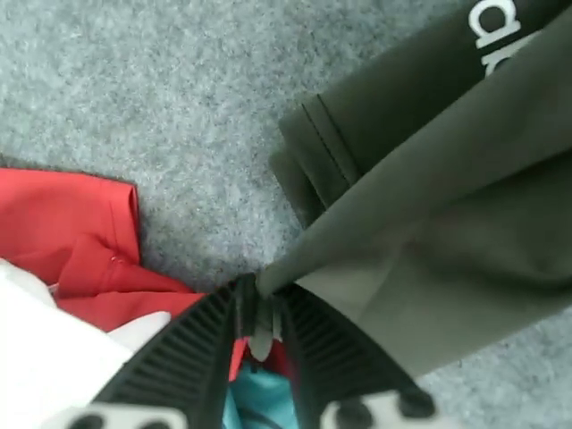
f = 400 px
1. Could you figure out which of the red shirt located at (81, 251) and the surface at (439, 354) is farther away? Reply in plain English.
Between the red shirt located at (81, 251) and the surface at (439, 354), the more distant from the lens is the red shirt located at (81, 251).
